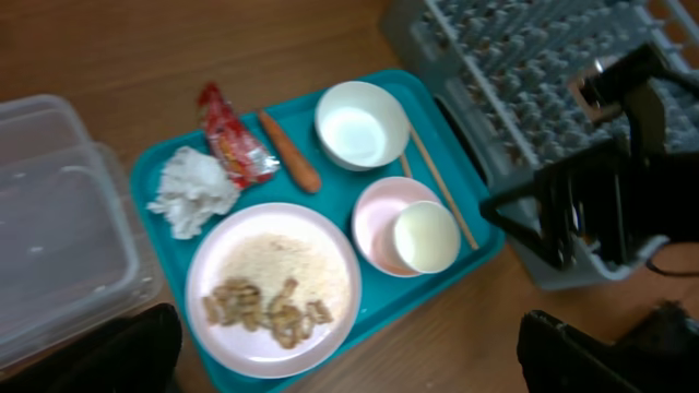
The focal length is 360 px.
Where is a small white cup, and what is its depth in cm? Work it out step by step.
Position in the image: (423, 234)
Endpoints: (389, 225), (459, 248)
Span in pixels = √((459 - 389)² + (248 - 225)²) = 74 px
True span ≈ 8.1 cm
Distance = focal length × true span / span in pixels = 360 × 8.1 / 74 = 39.4 cm
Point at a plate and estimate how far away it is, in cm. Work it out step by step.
Position in the image: (246, 350)
Endpoints: (187, 290), (359, 290)
Span in pixels = 359 - 187 = 172 px
True span ≈ 18.7 cm
Distance = focal length × true span / span in pixels = 360 × 18.7 / 172 = 39.1 cm
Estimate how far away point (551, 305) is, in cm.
49.9
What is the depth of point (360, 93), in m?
0.465
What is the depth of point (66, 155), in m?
0.378
